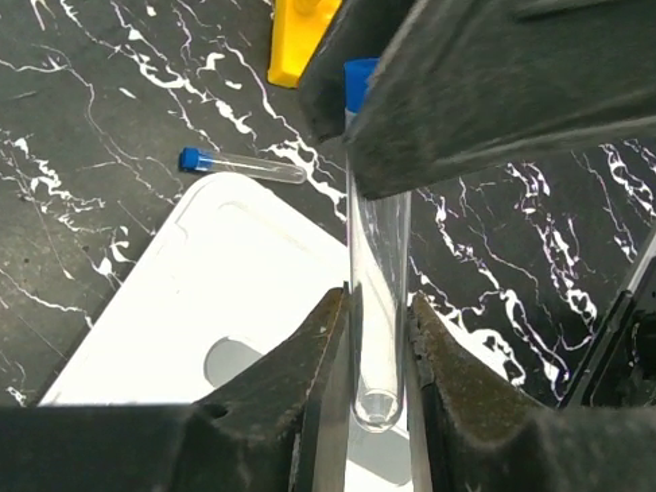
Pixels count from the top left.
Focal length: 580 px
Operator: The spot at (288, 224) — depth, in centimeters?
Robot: 39.0
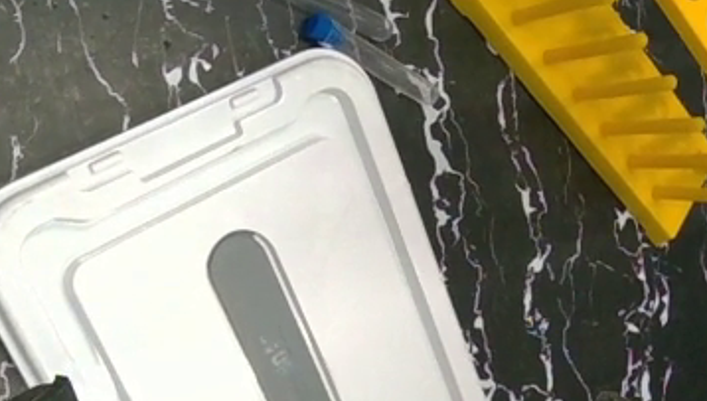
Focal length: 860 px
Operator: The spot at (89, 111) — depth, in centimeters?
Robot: 38.1
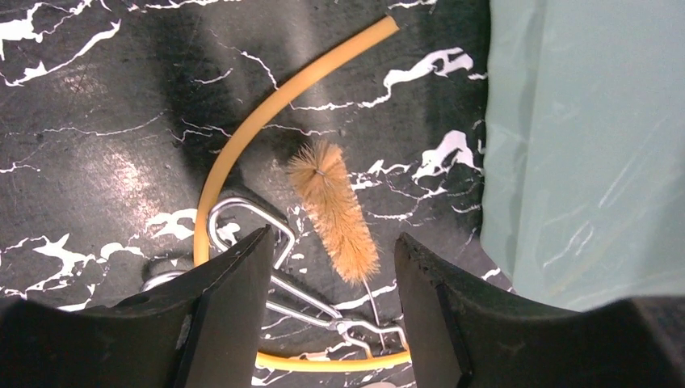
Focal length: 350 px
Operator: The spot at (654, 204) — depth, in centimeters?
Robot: 11.7
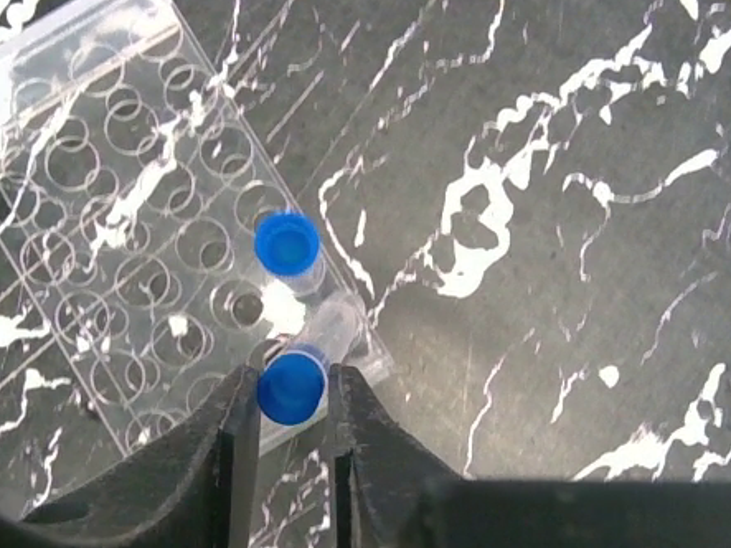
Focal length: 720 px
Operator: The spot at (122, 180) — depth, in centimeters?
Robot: 22.3
